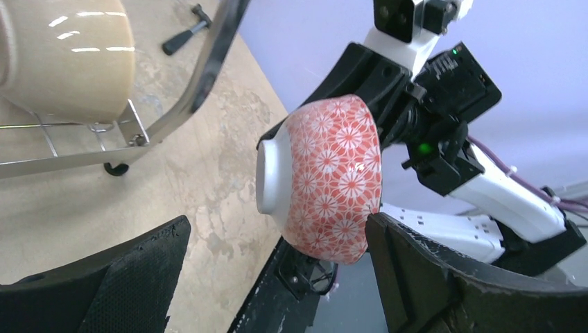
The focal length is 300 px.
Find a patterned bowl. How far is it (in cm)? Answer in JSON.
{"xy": [319, 161], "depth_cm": 15.7}
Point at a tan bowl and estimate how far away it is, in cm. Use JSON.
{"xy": [66, 37], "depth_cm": 19.0}
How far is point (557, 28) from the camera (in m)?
0.52
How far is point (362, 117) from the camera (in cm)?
16.5
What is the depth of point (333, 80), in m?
0.25
